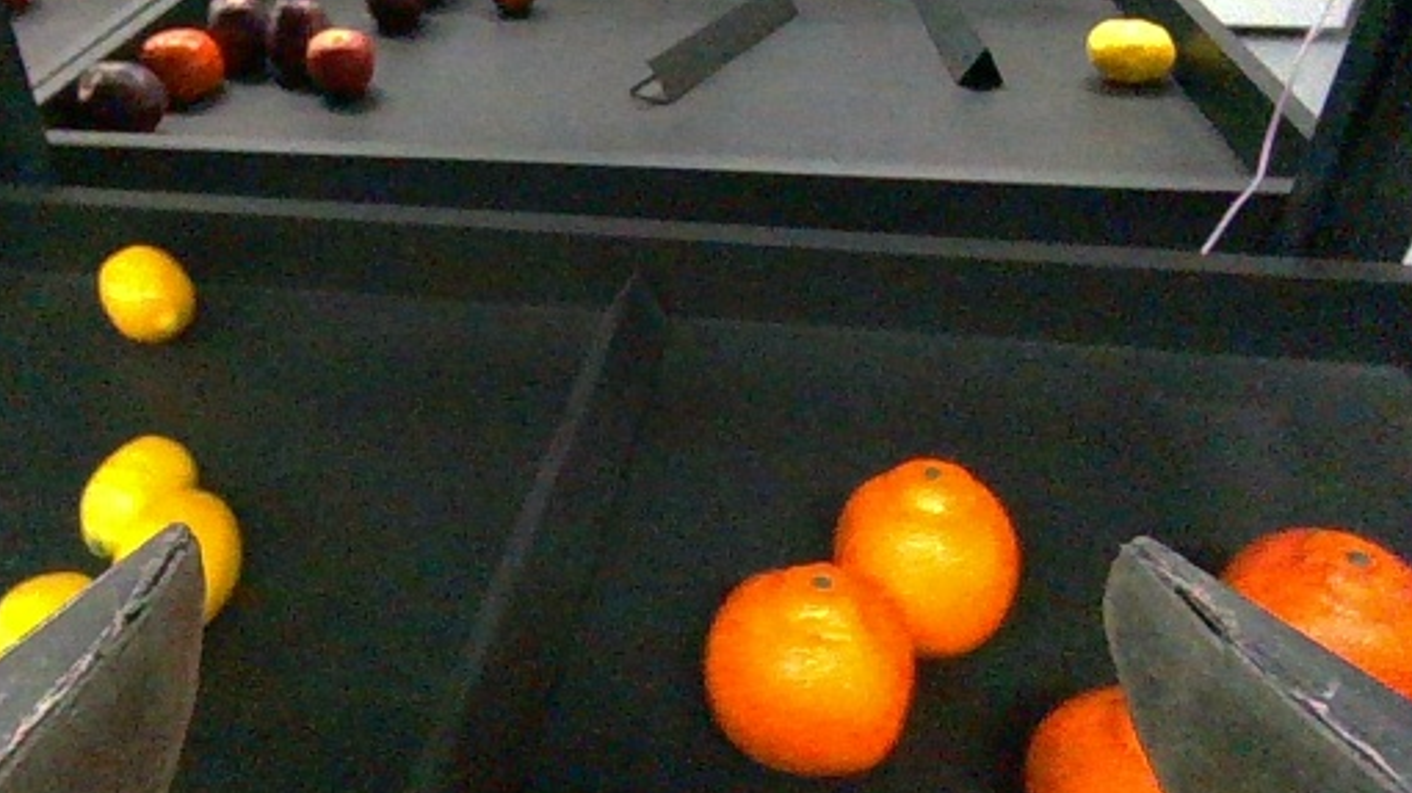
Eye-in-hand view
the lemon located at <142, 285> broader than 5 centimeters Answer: yes
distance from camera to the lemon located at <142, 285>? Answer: 83.2 centimeters
